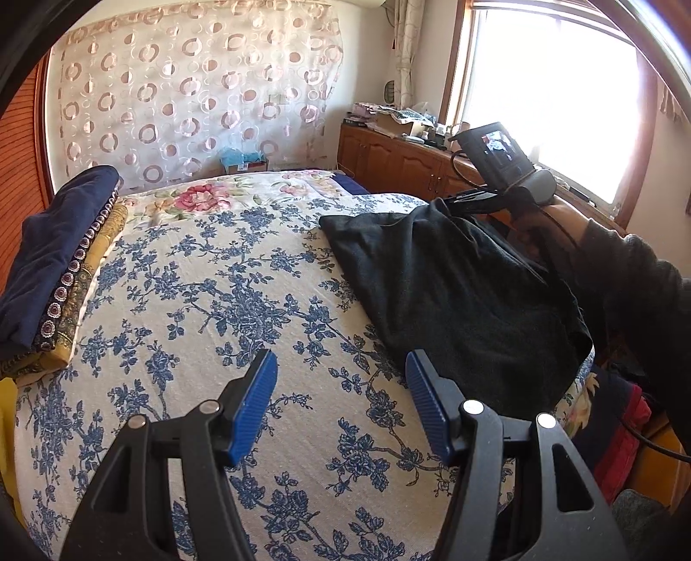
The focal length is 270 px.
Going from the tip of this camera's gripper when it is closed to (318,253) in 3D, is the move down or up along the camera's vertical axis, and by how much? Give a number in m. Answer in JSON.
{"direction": "up", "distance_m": 0.075}

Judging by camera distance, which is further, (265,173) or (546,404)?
(265,173)

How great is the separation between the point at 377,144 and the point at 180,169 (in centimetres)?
145.0

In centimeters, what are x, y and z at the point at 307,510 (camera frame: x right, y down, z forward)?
(-2.0, 12.9, 11.2)

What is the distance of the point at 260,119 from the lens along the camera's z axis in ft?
5.354

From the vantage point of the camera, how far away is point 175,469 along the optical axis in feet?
0.367

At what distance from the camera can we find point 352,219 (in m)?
0.349

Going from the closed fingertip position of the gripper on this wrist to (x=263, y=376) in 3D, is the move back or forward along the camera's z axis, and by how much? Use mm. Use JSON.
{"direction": "back", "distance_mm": 33}

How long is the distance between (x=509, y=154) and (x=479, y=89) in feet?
5.933

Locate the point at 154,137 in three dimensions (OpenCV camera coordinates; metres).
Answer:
(-1.297, -1.036, 1.267)

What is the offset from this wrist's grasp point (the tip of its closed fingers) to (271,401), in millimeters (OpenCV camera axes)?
(-49, 44, 37)

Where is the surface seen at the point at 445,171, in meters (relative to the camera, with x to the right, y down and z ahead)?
(0.583, -0.655, 1.326)

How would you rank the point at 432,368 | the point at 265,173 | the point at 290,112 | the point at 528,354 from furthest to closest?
the point at 290,112
the point at 265,173
the point at 528,354
the point at 432,368

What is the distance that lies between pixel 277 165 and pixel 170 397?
2.092 meters

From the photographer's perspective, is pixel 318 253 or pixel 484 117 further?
pixel 484 117

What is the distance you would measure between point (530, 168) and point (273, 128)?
6.445 ft

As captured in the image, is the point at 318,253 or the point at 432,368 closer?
the point at 432,368

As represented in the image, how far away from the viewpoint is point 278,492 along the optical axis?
0.118m

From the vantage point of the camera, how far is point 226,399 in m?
0.078

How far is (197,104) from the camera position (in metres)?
1.304

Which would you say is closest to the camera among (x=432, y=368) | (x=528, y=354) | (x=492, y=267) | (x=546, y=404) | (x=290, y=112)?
(x=432, y=368)

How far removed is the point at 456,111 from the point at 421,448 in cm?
211.9

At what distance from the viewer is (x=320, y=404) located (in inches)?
6.76

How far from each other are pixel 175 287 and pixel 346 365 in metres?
0.189

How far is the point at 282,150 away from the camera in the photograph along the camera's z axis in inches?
73.41

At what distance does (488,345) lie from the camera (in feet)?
0.702

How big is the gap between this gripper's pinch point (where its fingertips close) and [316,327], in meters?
0.098
